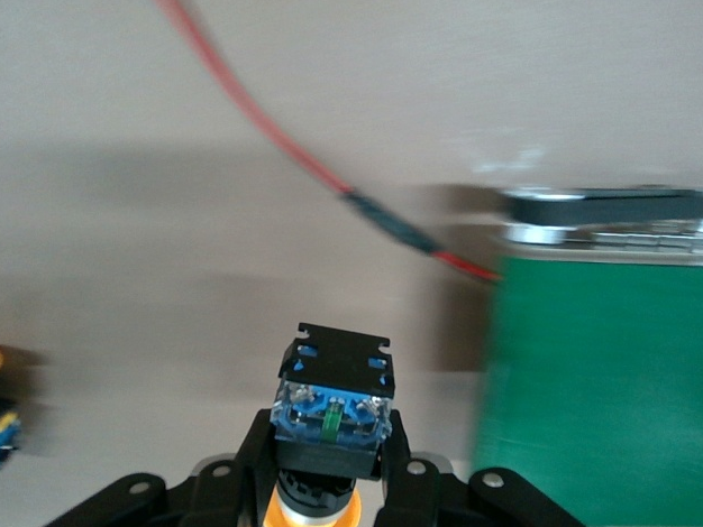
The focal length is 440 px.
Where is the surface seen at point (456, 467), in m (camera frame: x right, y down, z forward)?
(0.074, 0.144, 0.302)

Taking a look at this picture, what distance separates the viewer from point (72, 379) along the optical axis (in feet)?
0.89

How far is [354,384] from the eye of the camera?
0.13 m

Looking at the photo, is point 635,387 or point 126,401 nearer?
point 635,387

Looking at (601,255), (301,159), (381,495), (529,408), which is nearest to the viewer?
(601,255)

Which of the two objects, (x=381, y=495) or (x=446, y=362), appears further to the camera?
(x=381, y=495)

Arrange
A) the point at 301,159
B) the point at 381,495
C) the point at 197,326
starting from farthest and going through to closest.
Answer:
1. the point at 381,495
2. the point at 197,326
3. the point at 301,159

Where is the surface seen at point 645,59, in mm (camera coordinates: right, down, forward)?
(146, -101, 213)

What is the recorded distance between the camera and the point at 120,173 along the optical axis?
227 millimetres

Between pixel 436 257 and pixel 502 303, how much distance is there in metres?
0.06

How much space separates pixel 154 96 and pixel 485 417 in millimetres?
226

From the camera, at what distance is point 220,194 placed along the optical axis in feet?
0.76

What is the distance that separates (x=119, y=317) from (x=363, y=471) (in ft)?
0.61

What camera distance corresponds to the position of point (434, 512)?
0.300ft

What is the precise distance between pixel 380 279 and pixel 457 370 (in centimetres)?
8.1

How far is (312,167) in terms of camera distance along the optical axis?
22.8 centimetres

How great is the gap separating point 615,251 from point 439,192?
9.0cm

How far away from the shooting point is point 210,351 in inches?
10.43

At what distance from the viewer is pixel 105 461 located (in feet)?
0.96

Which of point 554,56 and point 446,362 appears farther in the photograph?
point 446,362

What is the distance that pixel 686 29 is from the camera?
0.21m

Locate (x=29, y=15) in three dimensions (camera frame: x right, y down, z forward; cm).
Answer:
(-14.7, -11.4, 20.2)

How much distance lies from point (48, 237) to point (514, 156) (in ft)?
0.84
